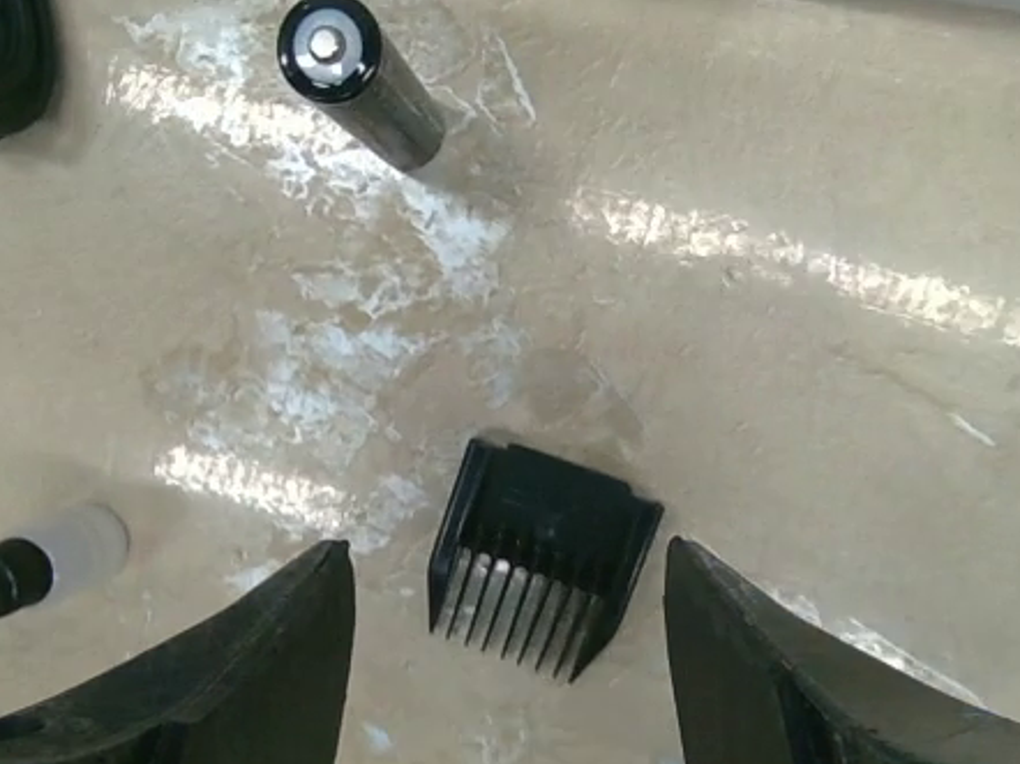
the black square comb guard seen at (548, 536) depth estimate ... 21.4 cm.
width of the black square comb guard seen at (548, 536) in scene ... 4.8 cm.
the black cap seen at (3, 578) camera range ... 19.7 cm.
